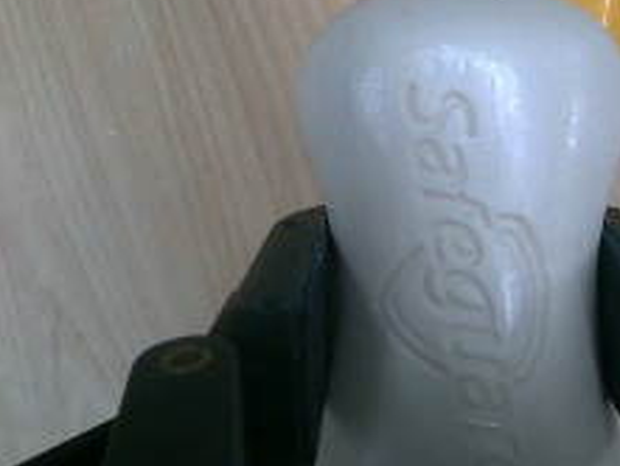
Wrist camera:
> Does the surface at [540, 186] appear closer to the camera than the surface at [108, 37] in this picture?
[A] No
[B] Yes
[B]
> How far does the surface at [127, 256] lie from the point of view of this shot?
[A] 335 mm
[B] 122 mm
[C] 202 mm
[C]
> How far away does the surface at [523, 29] sit from the point where this was shot?
[A] 271 mm
[B] 134 mm
[C] 67 mm
[C]
> How far does the camera sit from the surface at [346, 310]?
[A] 111 mm
[B] 77 mm
[B]
> Guess how far the surface at [399, 436] is from the lens.
[A] 70 mm
[B] 37 mm
[A]
